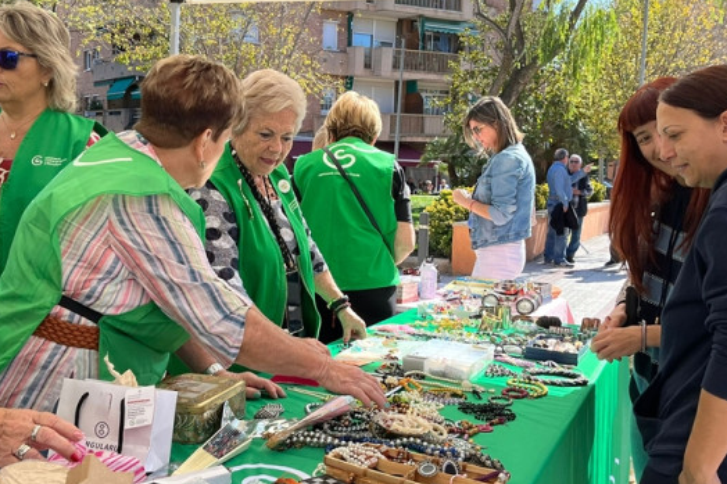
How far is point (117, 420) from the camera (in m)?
1.56
